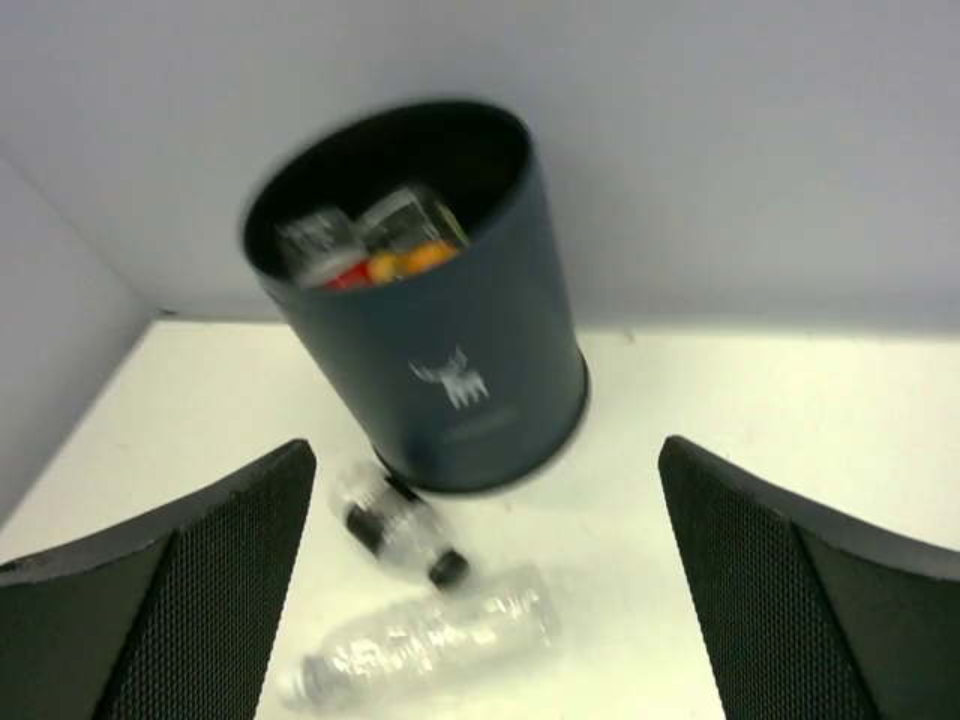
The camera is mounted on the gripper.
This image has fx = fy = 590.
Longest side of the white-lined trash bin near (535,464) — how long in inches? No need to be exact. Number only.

not in the image

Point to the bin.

(435,345)

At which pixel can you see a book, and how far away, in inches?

not found

